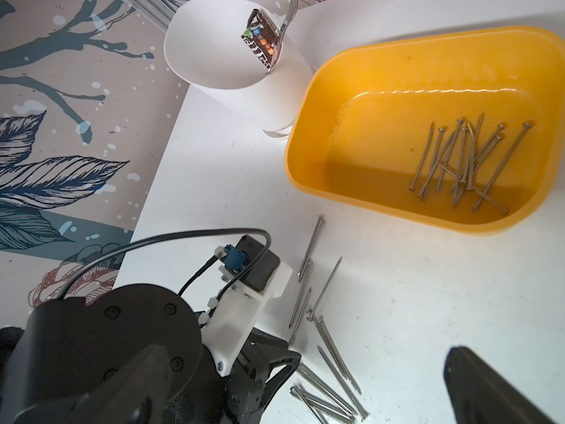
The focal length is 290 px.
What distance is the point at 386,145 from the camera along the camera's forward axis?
32.4 cm

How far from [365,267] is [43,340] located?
258 mm

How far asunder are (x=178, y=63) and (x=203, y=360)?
0.299 meters

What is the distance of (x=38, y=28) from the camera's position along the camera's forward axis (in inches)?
20.98

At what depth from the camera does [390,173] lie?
31.1cm

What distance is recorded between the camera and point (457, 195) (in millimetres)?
261

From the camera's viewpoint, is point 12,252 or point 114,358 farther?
point 12,252

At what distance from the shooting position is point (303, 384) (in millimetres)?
314

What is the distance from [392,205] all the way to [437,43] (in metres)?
0.150

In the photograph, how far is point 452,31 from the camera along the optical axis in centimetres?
31.2

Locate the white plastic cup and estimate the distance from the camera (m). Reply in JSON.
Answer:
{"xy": [204, 49], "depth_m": 0.369}

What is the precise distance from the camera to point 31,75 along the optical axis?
540 mm

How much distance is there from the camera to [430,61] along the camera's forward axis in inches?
10.73

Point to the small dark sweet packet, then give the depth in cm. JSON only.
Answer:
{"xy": [261, 41], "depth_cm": 36.7}

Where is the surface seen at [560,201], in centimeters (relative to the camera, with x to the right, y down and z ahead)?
(22.7, -0.8, 21.7)

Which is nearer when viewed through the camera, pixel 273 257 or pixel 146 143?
pixel 273 257

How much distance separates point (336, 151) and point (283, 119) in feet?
0.270

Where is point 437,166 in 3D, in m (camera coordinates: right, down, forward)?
(0.159, -0.043, 0.281)

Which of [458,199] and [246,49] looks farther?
[246,49]
